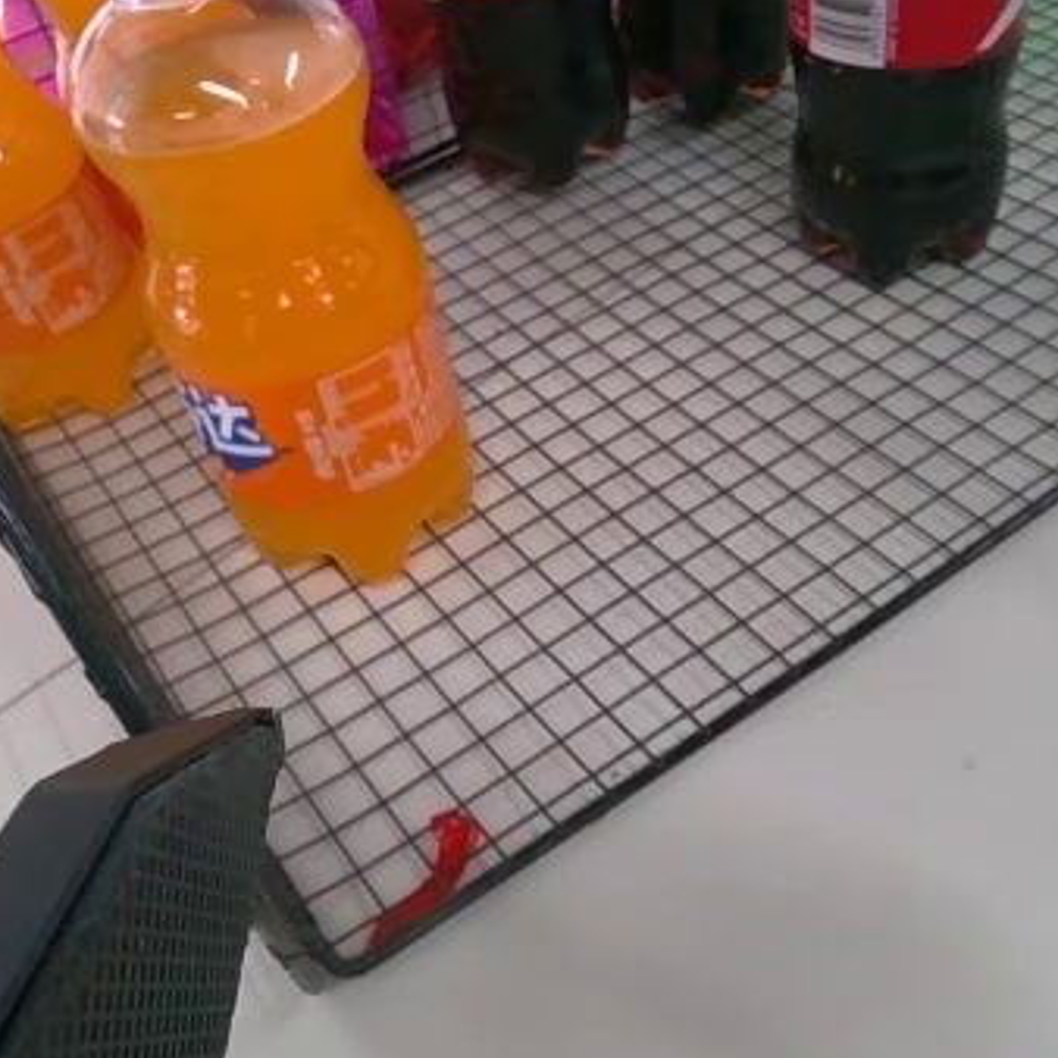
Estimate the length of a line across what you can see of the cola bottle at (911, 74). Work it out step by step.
Real size: about 5.2 cm
Opposite edges: (797, 71), (1006, 78)
Size in pixels = sqrt((1006 - 797)^2 + (78 - 71)^2) = 209 px
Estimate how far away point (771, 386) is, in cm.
32.4
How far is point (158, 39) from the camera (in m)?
0.213
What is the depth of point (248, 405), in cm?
25.1
